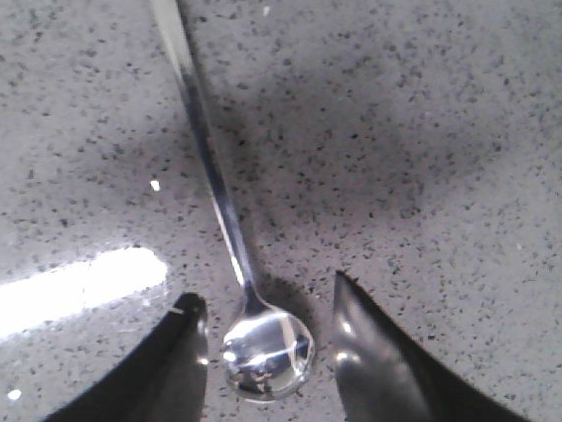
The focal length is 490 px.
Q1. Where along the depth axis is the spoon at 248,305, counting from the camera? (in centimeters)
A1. 19.4 cm

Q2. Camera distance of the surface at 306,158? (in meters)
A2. 0.189 m

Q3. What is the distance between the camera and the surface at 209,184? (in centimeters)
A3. 18.4 cm

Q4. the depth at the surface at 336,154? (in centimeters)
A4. 19.1 cm

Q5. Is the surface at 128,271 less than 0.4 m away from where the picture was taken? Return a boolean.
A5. true

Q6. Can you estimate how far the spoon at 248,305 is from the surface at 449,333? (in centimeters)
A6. 8.7 cm

